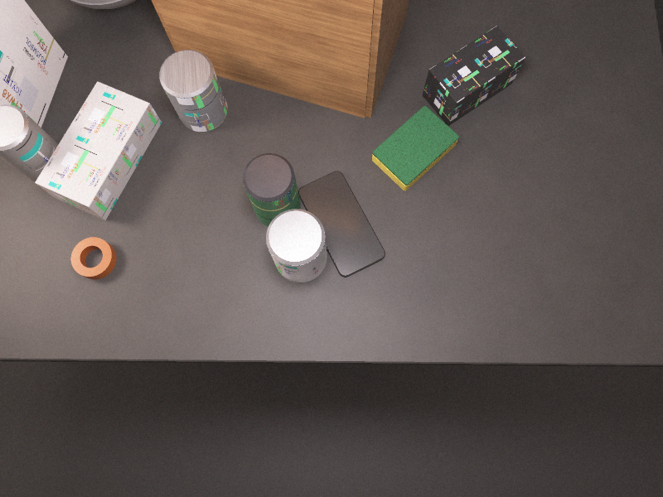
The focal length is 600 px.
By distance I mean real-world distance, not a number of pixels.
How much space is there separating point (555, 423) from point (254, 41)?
1120 millimetres

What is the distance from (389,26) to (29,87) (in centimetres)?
51.9

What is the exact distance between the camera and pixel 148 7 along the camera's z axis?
3.188ft

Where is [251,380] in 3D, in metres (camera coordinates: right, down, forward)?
(-0.193, 0.320, 1.462)

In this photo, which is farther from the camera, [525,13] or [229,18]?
[525,13]

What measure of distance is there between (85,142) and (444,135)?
0.51 meters

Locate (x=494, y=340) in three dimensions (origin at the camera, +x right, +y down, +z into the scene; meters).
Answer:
(0.222, 0.125, 0.823)

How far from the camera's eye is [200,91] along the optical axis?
0.81 meters

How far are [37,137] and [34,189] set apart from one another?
111 millimetres

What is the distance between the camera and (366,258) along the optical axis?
84.8 centimetres

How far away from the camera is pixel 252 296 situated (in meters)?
0.84

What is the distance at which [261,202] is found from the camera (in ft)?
2.50

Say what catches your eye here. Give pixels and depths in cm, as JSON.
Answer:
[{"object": "phone", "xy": [342, 224], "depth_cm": 86.2}, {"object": "box", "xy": [100, 151], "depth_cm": 84.1}, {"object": "can", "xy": [24, 142], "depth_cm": 79.0}]

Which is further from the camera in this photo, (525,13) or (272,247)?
(525,13)

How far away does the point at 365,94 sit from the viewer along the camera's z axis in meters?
0.85

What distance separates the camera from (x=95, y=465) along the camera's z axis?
1417mm

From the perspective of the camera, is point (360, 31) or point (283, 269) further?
point (283, 269)

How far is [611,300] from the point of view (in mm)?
835
